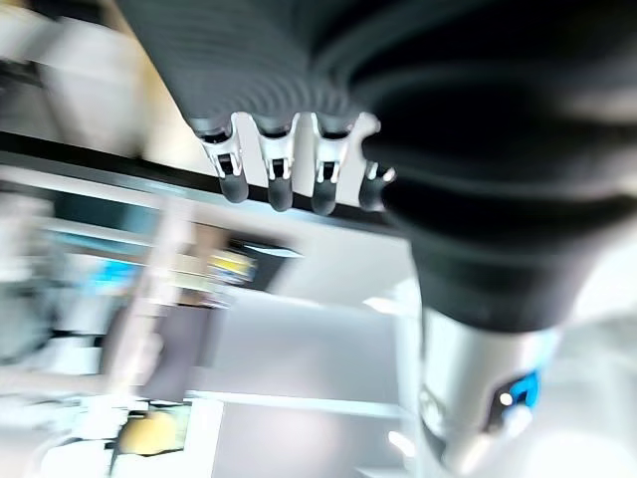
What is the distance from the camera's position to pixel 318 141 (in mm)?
187

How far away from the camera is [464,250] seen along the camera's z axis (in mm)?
61

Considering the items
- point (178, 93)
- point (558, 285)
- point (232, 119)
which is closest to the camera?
point (558, 285)

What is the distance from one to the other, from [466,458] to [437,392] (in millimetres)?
32

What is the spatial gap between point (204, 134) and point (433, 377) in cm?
13.4

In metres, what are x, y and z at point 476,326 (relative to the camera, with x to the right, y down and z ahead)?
(0.035, 0.016, 0.073)

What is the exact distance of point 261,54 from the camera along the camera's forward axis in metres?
0.067

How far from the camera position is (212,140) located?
0.432ft

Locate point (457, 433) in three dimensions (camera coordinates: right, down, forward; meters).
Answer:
(0.060, 0.080, 0.142)

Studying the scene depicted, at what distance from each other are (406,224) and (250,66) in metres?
0.052

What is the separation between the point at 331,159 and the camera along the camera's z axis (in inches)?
7.70

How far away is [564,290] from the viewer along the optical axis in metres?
0.062

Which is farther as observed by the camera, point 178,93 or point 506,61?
point 178,93

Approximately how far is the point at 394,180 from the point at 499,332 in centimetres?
4.2

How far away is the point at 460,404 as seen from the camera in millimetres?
128

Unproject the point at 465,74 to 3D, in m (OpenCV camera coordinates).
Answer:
(0.020, -0.027, 0.045)

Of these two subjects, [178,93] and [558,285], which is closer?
[558,285]

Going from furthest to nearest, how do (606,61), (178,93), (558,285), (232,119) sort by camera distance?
(232,119)
(178,93)
(558,285)
(606,61)

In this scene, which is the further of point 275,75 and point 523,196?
point 275,75

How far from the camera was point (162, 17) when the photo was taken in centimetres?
5.7

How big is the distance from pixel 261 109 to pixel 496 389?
0.405 feet

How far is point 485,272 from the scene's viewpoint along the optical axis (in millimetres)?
63
